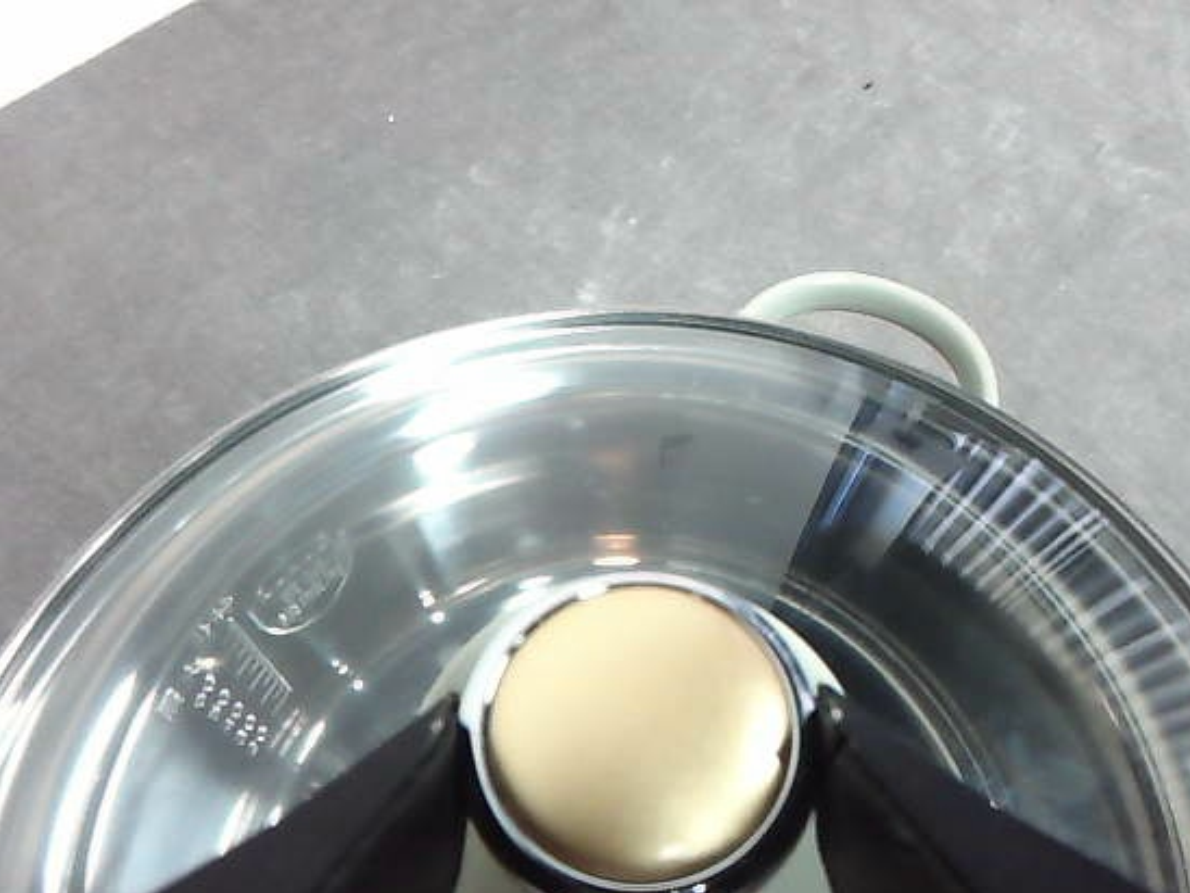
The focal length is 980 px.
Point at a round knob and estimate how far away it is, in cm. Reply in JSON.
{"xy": [639, 718], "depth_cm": 11.2}
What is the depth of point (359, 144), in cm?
45.4
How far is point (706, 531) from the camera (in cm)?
25.9
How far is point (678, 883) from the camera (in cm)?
10.5
